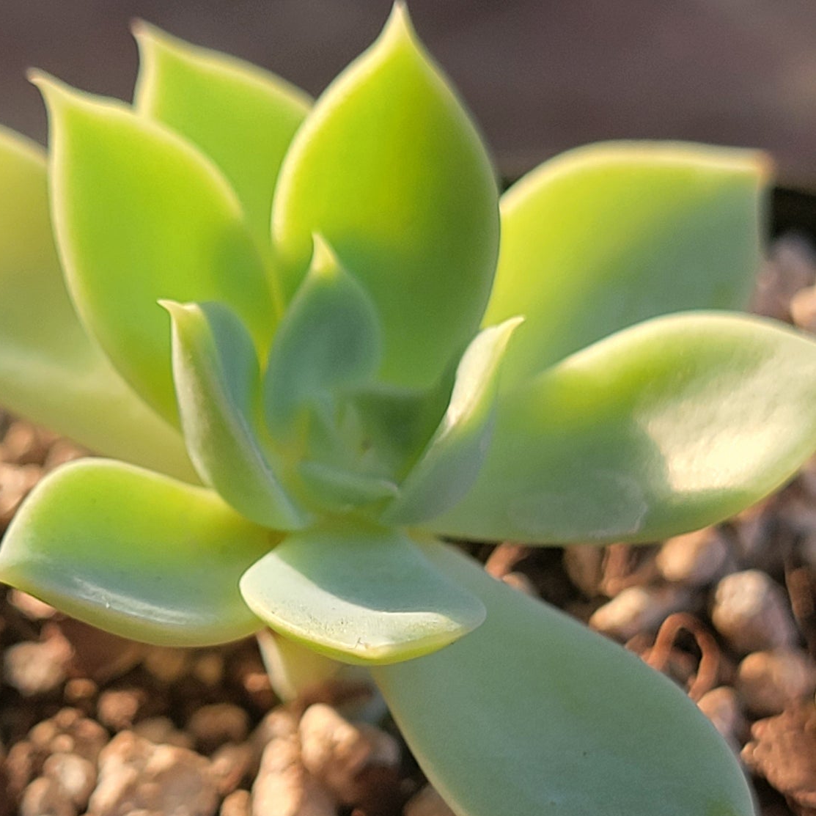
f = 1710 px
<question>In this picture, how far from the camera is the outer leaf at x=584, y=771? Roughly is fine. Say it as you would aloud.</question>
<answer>Ninety-four millimetres.</answer>
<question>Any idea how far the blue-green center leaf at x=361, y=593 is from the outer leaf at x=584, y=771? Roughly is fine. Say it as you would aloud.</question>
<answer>Sixteen millimetres.</answer>
